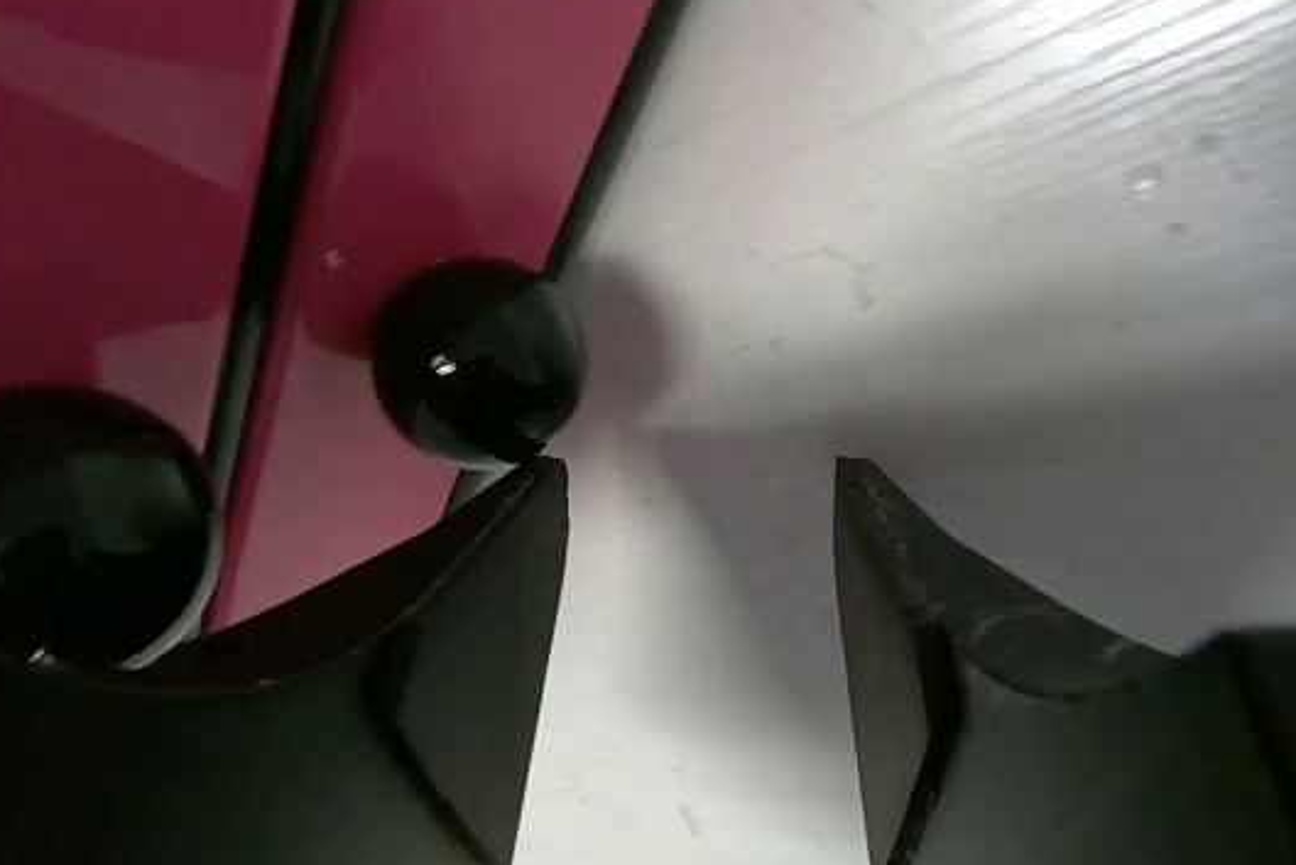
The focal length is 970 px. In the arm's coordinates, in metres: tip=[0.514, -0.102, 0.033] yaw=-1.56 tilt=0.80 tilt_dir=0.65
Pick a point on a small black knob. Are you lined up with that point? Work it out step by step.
Small black knob: at (476, 361)
Going straight down, the gripper lands at: (743, 451)
Error right in the picture ≈ -0.012 m
Error up in the picture ≈ 0.024 m
Picture right, in the arm's axes = (cos(yaw), sin(yaw)) = (cos(-1.56), sin(-1.56)) = (0.011, -1.000)
Picture up, in the arm's axes = (-sin(yaw), cos(yaw)) = (1.000, 0.011)
Move = error right × picture right + error up × picture up = -0.012 × (0.011, -1.000) + 0.024 × (1.000, 0.011) = (0.024, 0.012) m
Target = tip + move = (0.514, -0.102) + (0.024, 0.012) = (0.538, -0.090) m
Distance to move = √(0.024² + 0.012²) = 0.027 m
Lined up (within 0.02 m)? 0.027 ≥ 0.02, so no
